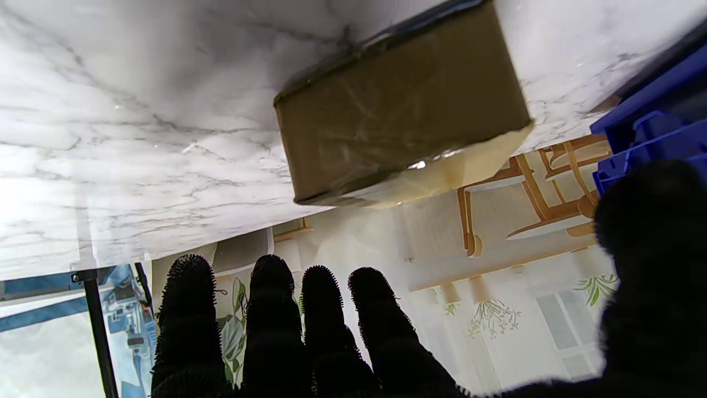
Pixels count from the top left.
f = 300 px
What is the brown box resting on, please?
A white, marble-patterned surface.
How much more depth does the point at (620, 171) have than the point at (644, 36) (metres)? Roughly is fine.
~0.09 m
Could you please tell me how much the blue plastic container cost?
Sorry, the photo can't show that.
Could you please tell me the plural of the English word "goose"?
Geese.
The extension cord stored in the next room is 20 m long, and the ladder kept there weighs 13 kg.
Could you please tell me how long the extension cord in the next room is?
20 m.
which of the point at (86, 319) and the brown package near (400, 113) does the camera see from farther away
the point at (86, 319)
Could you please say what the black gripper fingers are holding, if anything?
The fingers are open and don't appear to be holding anything.
